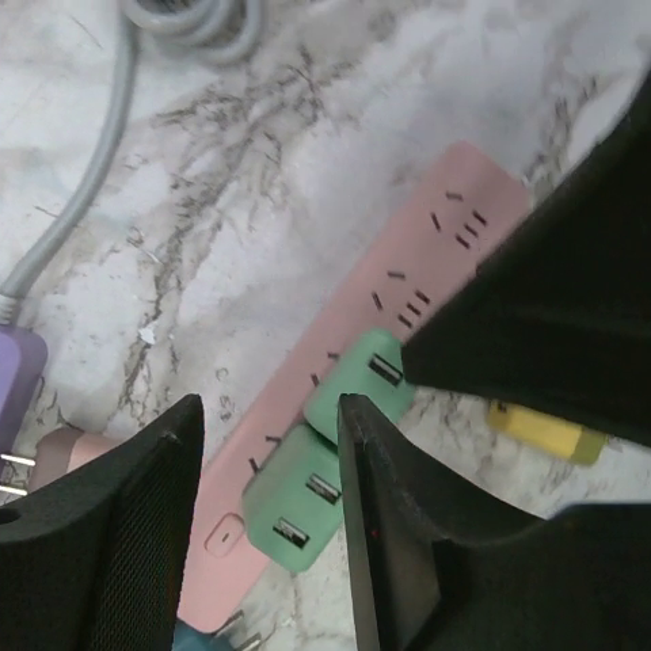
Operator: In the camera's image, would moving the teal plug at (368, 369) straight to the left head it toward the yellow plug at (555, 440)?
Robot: No
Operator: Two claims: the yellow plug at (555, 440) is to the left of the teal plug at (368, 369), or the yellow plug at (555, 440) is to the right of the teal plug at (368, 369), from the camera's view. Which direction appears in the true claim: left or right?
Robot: Right
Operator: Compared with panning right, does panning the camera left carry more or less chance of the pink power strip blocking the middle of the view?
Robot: Less
